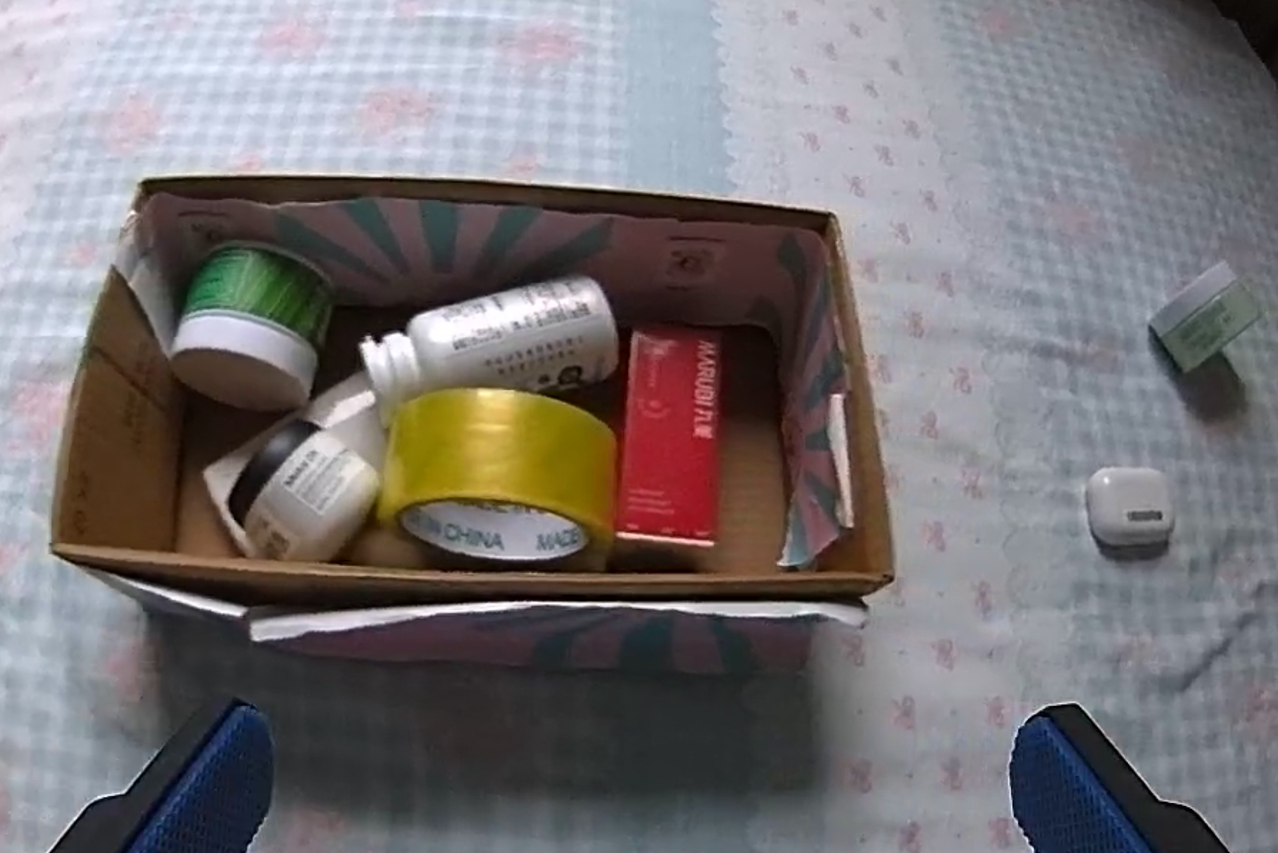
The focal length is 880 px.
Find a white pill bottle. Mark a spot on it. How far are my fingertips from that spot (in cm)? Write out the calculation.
Where the fingertips would meet: pixel (643, 694), depth ≈ 13.1 cm
White pill bottle: pixel (546, 333), depth ≈ 37.6 cm
Ahead = object depth - fingertip depth = 37.6 - 13.1 = 24.5 cm
Right of the fingertips ≈ -4.2 cm
Down from the fingertips ≈ -9.2 cm
Distance = √(ahead² + right² + down²) = √(24.5² + (-4.2)² + (-9.2)²) = 26.5 cm
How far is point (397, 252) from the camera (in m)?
0.39
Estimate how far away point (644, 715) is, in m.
0.38
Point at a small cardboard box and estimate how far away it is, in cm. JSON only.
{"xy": [688, 610], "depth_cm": 31.7}
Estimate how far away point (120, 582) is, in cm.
29.6
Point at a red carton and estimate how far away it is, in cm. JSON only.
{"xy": [664, 502], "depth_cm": 37.6}
